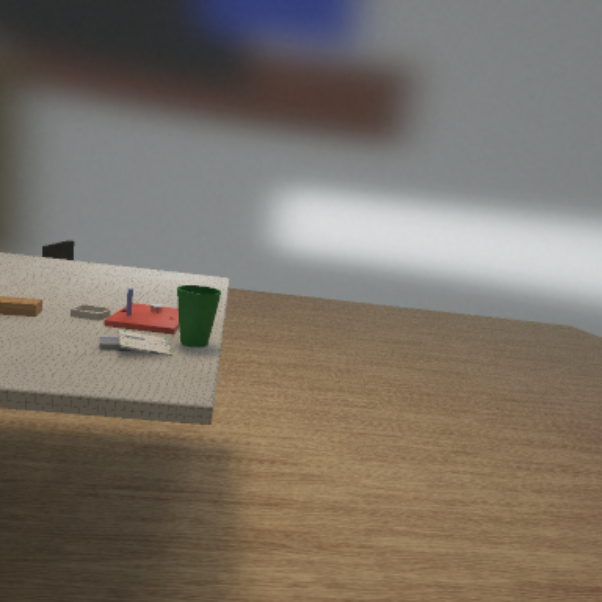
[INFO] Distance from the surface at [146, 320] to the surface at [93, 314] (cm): 11.6cm
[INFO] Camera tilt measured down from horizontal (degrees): 11 deg
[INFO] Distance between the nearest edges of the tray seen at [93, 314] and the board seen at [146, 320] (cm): 1.7cm
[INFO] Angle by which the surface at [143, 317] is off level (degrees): 3 deg
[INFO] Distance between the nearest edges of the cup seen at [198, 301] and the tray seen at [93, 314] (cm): 20.4cm
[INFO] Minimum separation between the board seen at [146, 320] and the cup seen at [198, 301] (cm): 3.8cm
